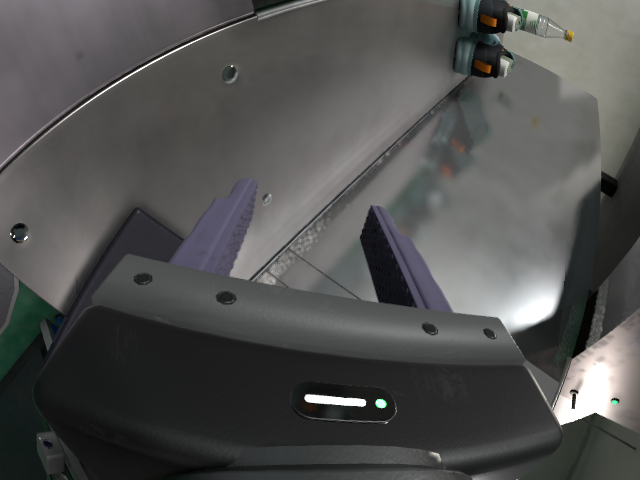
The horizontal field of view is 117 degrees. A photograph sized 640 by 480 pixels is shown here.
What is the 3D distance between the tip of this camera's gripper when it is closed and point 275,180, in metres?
0.11

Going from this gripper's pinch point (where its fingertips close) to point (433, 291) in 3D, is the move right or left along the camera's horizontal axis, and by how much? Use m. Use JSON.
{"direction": "right", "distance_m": 0.048}

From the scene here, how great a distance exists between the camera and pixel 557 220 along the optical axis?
1.209 ft

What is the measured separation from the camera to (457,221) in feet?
1.22

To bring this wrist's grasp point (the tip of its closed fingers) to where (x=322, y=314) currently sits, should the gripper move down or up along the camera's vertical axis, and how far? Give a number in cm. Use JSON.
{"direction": "down", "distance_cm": 3.5}

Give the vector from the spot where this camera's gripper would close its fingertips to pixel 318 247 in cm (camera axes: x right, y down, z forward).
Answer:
(0.4, 2.6, 16.9)

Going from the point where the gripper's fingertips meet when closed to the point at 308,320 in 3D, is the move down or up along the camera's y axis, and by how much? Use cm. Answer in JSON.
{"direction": "down", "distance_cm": 3.5}

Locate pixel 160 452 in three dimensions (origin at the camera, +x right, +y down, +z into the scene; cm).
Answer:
(-2.3, 3.1, 3.4)

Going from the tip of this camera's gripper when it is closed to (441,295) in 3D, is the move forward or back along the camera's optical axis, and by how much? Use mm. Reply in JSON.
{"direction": "back", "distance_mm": 75}

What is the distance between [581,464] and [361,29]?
3.21 m

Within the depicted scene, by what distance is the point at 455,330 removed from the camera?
2.97 inches

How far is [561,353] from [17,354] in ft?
4.86

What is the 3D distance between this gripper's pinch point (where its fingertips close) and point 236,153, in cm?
9.3

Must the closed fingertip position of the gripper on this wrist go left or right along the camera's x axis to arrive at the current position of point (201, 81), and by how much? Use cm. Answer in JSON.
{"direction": "left", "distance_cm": 7.3}

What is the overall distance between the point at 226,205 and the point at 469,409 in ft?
0.39

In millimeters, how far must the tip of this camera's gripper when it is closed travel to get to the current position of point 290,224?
156

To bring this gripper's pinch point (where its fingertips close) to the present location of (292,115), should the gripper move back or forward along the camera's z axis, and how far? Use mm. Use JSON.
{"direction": "forward", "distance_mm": 76}

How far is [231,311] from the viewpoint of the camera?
0.210ft

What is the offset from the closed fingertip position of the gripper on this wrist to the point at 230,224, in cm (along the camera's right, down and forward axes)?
(-3.0, 1.1, -6.4)

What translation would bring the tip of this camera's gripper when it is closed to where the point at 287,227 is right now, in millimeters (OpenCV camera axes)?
(-30, 4, 152)
